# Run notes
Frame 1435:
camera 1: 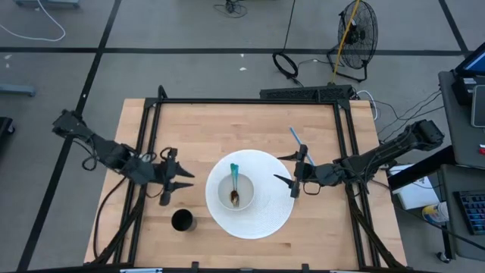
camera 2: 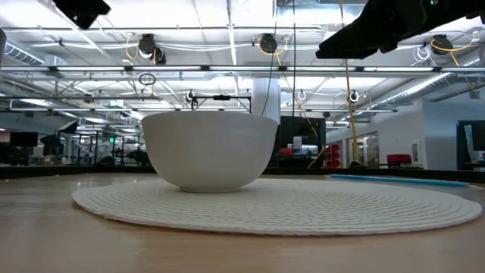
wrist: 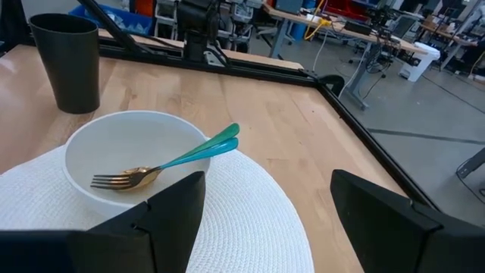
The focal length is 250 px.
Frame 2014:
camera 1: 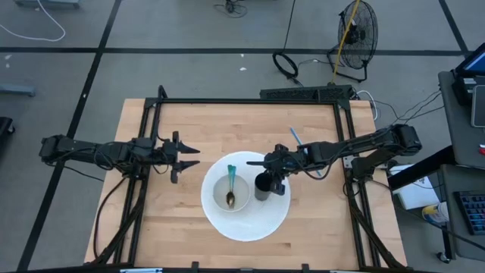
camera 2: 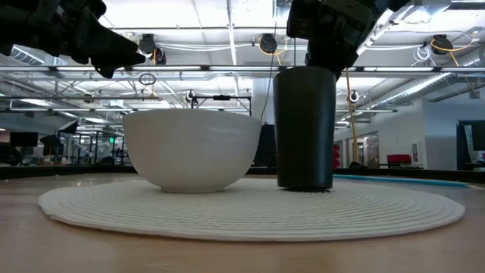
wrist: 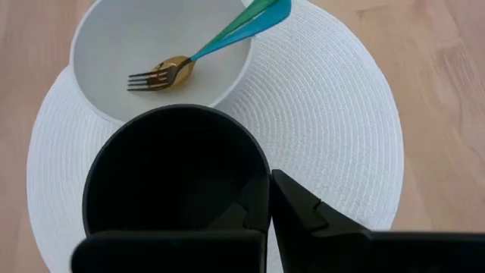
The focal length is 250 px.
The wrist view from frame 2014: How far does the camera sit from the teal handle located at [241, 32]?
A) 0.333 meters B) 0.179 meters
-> B
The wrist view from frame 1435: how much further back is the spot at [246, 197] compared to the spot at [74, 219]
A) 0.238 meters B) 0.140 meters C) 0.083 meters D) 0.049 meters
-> C
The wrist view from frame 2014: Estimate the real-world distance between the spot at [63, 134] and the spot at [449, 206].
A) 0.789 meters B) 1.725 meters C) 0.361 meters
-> C
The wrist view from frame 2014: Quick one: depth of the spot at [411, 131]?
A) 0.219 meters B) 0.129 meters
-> A
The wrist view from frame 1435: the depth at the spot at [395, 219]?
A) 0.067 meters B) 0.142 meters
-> A
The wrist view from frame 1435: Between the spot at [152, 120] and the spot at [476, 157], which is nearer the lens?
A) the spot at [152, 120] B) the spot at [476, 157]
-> A
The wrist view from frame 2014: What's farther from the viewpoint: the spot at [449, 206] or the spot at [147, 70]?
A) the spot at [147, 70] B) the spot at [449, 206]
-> A
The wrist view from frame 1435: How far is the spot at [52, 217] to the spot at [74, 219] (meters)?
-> 0.022 meters.
